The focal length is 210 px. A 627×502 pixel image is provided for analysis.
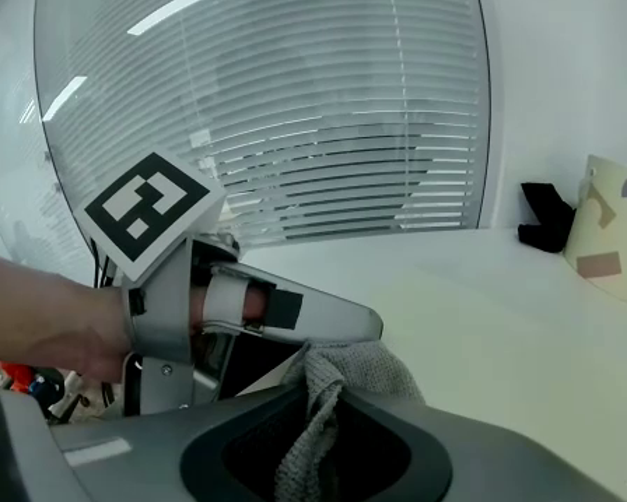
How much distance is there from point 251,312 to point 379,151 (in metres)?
0.391

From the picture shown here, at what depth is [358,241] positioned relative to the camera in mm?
407

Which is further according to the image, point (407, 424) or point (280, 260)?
point (280, 260)

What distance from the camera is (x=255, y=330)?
3.84 inches

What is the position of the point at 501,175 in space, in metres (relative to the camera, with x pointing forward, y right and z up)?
(0.322, 0.357, 0.161)

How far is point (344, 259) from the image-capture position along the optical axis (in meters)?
0.354

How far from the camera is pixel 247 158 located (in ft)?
1.341

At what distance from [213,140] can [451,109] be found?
1.495ft

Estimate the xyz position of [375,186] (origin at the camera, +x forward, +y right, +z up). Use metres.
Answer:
(0.413, 0.123, 0.131)

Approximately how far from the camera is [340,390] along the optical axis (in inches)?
3.28

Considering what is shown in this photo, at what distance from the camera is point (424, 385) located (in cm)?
14.0

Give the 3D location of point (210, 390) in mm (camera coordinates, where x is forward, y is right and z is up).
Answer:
(91, -56, -72)

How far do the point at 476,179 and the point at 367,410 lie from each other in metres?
0.476

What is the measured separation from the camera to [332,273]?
12.65 inches

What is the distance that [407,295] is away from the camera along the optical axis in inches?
9.61

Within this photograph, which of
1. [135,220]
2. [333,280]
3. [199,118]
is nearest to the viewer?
[135,220]

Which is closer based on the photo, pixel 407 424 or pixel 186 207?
pixel 407 424

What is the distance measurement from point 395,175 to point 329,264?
0.226 meters

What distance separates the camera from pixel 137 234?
81 mm

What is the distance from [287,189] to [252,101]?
181mm

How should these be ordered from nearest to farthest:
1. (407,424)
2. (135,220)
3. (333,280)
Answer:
1. (407,424)
2. (135,220)
3. (333,280)

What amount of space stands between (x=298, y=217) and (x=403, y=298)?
288 mm

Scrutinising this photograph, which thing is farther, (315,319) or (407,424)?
(315,319)
